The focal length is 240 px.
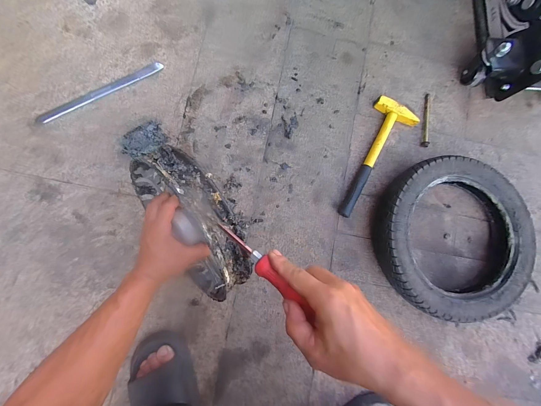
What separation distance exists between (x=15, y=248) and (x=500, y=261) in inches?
40.77

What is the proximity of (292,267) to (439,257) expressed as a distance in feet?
1.608

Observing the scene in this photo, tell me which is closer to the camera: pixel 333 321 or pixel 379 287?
pixel 333 321

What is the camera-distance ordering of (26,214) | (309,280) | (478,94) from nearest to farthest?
(309,280), (26,214), (478,94)

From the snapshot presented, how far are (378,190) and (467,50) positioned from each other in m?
0.462

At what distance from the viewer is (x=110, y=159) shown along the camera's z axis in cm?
53.3

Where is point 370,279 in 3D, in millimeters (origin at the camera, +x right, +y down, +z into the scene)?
(231, 176, 561)

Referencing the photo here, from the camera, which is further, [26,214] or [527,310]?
[527,310]

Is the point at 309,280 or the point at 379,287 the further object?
the point at 379,287

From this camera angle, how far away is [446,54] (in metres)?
0.637

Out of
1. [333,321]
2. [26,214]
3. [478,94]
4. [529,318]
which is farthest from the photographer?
[478,94]

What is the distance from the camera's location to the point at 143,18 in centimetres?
56.2

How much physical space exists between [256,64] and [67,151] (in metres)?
0.468

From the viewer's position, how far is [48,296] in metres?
0.496

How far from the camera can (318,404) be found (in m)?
0.520

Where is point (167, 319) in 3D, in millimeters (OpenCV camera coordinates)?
(-214, 244, 507)

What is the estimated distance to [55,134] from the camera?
1.730 ft

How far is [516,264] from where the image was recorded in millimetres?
521

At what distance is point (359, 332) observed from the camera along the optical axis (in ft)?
0.678

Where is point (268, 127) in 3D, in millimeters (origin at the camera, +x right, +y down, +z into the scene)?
(-3, -180, 578)

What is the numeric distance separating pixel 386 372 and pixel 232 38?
26.94 inches

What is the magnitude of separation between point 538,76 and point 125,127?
0.906 metres

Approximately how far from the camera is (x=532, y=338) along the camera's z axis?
552 mm
